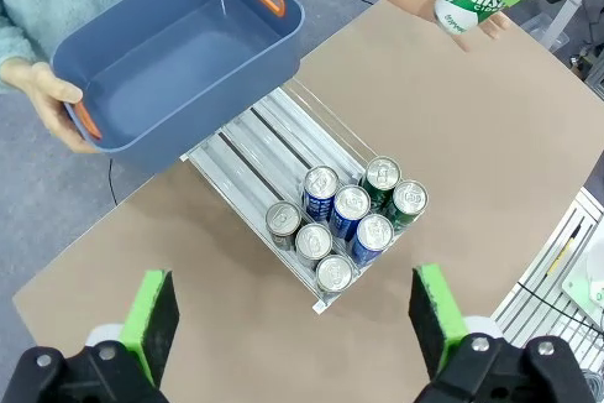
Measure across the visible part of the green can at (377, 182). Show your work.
Actual size: about 4.7 cm
Opposite edges: (364, 174), (392, 191)
Size in the image = sqrt((392 - 364)^2 + (191 - 174)^2) = 33 px
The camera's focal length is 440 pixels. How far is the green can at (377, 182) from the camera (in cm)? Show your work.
Depth = focal length * actual size / size in the image = 440 * 4.7 / 33 = 62.7 cm
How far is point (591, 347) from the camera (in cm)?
75.1
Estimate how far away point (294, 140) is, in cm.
80.7
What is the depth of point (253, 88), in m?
0.568
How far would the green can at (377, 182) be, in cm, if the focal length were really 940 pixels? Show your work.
Depth = focal length * actual size / size in the image = 940 * 4.7 / 33 = 133.9 cm
